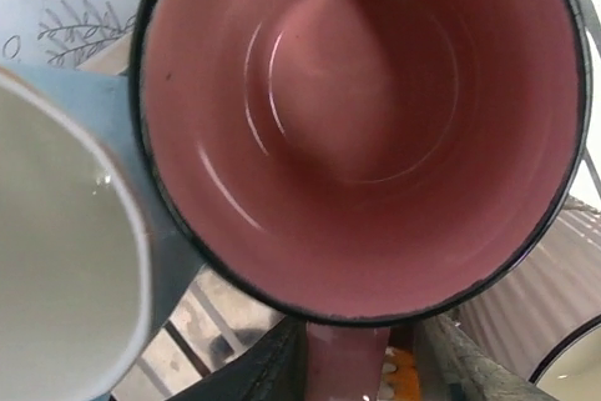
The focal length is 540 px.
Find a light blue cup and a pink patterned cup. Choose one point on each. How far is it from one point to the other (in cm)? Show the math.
Light blue cup: pixel (24, 264), depth ≈ 13.0 cm
Pink patterned cup: pixel (358, 81), depth ≈ 14.1 cm
Gap in the image plane ≈ 9.4 cm
Depth gap = 14.1 - 13.0 = 1.1 cm
Total distance = √(gap in the image plane² + depth gap²) = √(9.4² + 1.1²) = 9.5 cm
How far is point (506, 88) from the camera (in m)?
0.119
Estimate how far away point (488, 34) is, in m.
0.119
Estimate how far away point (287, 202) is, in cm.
13.4
